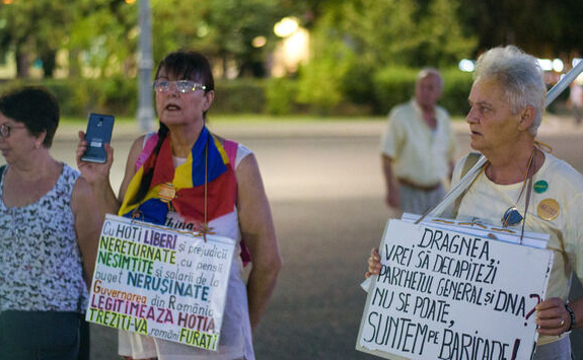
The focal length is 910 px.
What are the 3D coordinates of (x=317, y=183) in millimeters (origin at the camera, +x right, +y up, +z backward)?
(433, -49, -14859)

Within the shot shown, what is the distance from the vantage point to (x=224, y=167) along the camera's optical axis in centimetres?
322

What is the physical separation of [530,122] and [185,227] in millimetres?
1247

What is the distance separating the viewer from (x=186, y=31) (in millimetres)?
37938

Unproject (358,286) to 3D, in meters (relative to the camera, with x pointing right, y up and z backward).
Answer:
(0.58, -0.93, -7.90)

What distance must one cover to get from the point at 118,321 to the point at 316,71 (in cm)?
3290

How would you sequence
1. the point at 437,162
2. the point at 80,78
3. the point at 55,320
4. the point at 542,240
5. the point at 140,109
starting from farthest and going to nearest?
the point at 80,78, the point at 140,109, the point at 437,162, the point at 55,320, the point at 542,240

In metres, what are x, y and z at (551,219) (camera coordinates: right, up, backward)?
(0.84, -0.13, -2.91)

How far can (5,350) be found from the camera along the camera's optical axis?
3356mm

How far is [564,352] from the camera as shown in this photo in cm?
302

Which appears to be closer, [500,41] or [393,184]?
[393,184]

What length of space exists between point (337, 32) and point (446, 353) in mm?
38281

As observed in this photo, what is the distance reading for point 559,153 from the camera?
2040 cm

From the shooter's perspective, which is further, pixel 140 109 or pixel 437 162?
pixel 140 109

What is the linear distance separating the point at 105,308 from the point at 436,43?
37.8 metres

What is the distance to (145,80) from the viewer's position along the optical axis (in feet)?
80.5

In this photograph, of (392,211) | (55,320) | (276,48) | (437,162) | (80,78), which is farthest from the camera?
(276,48)

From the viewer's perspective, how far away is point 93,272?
135 inches

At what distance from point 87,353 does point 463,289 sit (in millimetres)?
1552

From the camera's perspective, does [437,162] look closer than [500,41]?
Yes

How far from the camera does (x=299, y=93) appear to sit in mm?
36310

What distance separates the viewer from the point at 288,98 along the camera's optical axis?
36.6 metres

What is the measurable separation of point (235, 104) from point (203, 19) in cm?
492
